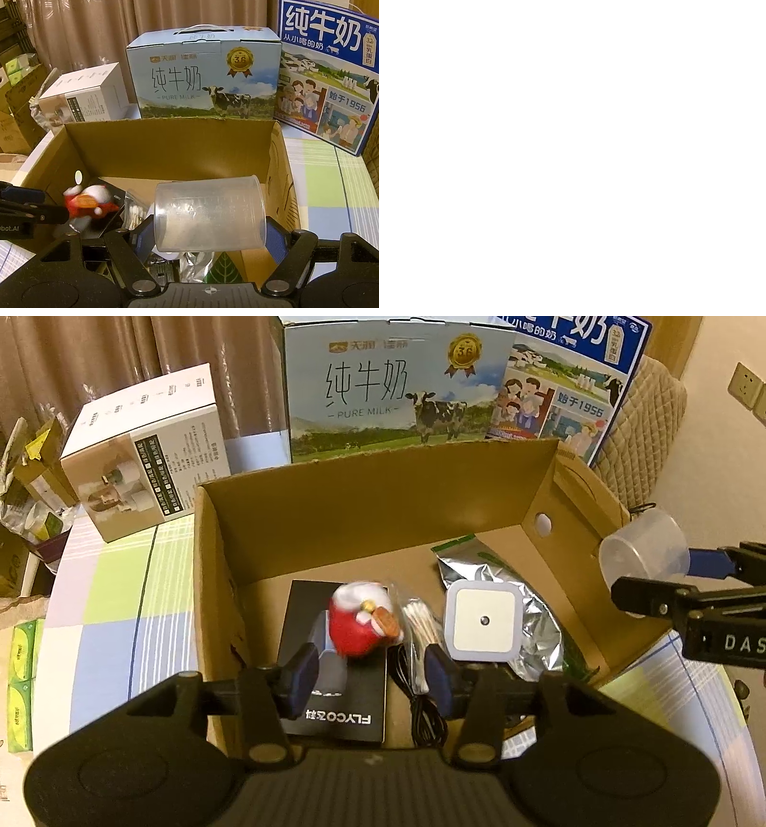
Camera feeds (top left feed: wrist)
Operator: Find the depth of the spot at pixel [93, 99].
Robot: Around 44 centimeters
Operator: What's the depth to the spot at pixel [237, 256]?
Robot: Around 27 centimeters
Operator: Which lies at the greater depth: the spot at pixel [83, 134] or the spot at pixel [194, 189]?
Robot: The spot at pixel [83, 134]
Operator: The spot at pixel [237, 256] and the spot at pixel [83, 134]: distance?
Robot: Around 29 centimeters
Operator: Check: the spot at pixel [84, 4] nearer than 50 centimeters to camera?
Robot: No
